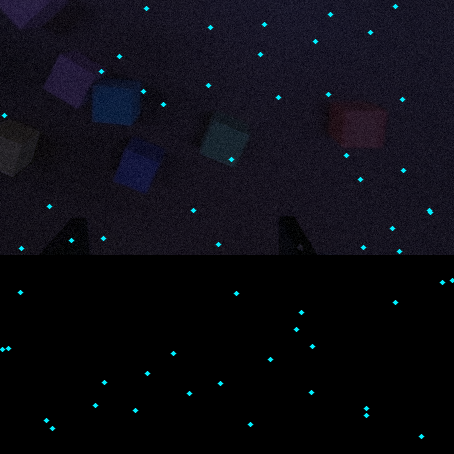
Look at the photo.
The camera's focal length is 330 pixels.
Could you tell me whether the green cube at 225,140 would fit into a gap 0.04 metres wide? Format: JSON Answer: {"answer": false}
